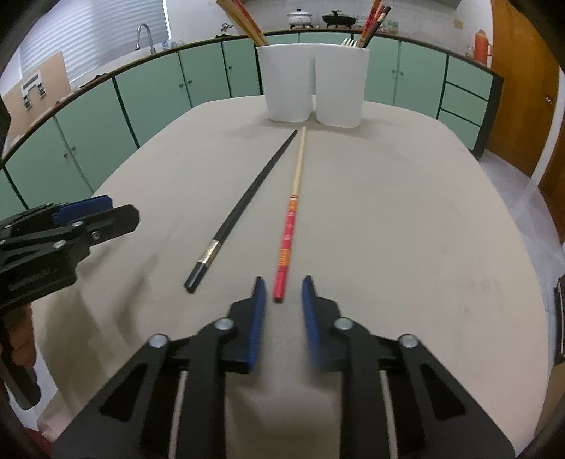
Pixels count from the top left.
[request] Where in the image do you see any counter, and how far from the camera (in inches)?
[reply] (406, 212), 6.5 inches
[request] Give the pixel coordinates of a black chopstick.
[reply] (244, 205)
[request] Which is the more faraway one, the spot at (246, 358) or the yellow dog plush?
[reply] Yellow dog plush not found.
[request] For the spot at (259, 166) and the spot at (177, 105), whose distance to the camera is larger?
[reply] spot at (177, 105)
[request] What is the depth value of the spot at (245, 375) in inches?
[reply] 3.8
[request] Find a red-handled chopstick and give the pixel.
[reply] (291, 219)
